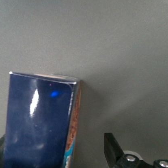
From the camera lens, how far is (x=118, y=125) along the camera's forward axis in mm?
208

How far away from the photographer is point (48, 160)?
0.307 ft

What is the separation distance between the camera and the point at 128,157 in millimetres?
106

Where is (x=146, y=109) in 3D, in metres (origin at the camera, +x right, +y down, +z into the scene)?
(0.078, 0.031, 0.206)

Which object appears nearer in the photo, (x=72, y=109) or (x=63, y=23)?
(x=72, y=109)

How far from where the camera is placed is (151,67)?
0.203 meters

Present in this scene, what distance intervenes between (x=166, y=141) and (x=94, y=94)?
0.106 metres

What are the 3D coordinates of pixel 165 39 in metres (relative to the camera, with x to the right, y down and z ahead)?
(0.098, -0.054, 0.201)

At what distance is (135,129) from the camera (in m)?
0.208

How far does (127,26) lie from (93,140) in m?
0.152

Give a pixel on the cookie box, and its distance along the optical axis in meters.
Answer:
(39,126), 0.092 meters

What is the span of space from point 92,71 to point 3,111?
13.7cm

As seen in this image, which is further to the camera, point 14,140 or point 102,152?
point 102,152

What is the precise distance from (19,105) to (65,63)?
123 millimetres

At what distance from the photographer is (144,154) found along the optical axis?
209 mm

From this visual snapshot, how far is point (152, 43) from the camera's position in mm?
202

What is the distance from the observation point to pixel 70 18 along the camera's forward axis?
0.204 metres
